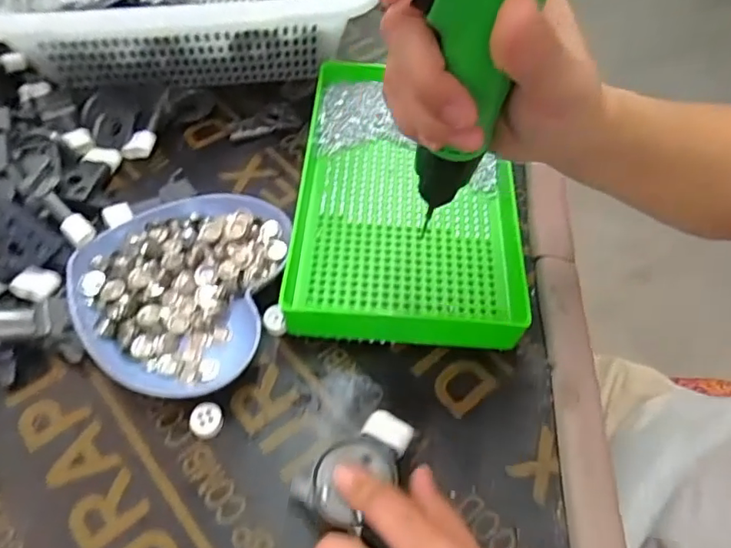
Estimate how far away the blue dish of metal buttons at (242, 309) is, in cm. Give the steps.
Endpoints: (85, 350), (287, 216)
Actual span ≈ 15.5 cm
Span in pixels = √((287 - 85)² + (350 - 216)²) = 242 px
Focal length ≈ 560 px
Distance from the camera = focal length · actual span / span in pixels = 560 · 15.5 / 242 = 35.9 cm
